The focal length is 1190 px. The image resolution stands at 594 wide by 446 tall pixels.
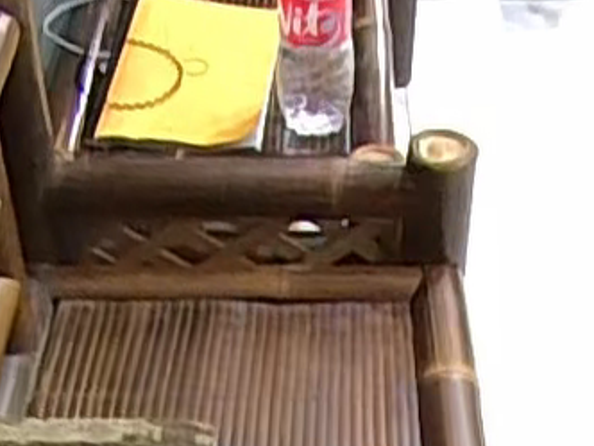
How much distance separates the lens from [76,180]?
4.089 ft

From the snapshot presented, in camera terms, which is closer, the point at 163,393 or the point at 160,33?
the point at 163,393

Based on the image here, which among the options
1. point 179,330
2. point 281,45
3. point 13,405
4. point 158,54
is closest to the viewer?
point 13,405

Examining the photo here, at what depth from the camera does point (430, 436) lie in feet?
3.81

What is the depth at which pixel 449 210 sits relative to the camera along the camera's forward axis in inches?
49.78

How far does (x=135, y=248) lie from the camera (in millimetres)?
1303

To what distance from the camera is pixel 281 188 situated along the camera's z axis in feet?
4.14

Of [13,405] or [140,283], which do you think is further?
[140,283]

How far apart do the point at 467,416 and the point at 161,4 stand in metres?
0.75

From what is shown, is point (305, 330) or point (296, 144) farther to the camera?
point (296, 144)

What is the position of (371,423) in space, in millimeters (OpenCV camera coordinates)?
(73, 197, 1175)

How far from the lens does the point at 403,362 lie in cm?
118.7

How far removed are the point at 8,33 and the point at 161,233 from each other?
1.024ft

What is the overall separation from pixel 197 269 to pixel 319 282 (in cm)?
14.3

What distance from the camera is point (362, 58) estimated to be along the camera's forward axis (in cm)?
148.8

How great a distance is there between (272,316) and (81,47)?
504 millimetres

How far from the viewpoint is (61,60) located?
149.5 centimetres

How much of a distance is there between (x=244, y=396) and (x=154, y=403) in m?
0.09

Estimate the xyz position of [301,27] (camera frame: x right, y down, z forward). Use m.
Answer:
(0.005, -0.225, 1.373)

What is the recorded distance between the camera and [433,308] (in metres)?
1.19

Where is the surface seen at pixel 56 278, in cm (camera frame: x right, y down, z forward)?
(-25.2, 5.8, 125.9)

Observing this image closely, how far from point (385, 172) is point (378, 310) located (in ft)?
0.47

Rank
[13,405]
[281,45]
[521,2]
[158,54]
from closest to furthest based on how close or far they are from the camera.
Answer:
1. [13,405]
2. [281,45]
3. [158,54]
4. [521,2]
